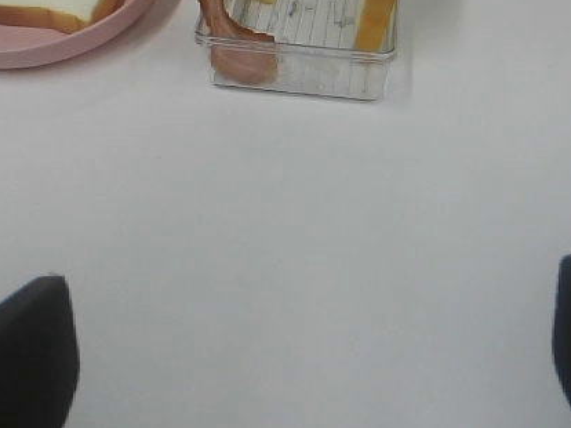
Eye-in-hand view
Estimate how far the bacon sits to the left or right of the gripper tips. Left by 29 mm
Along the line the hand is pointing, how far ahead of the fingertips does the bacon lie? Approximately 349 mm
